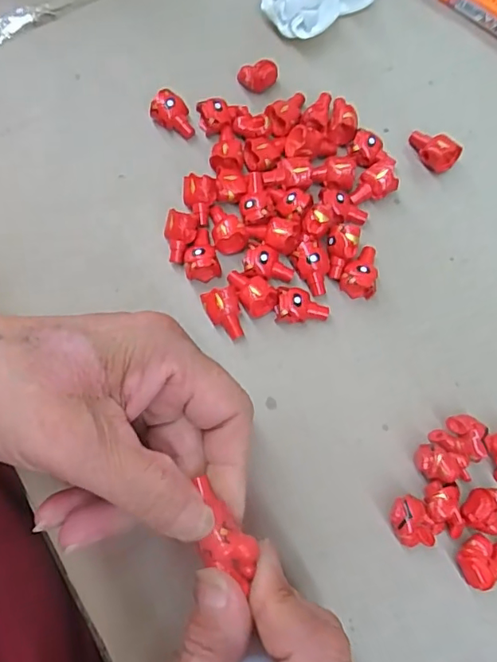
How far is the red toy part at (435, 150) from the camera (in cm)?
27.3
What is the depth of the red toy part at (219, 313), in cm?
24.7
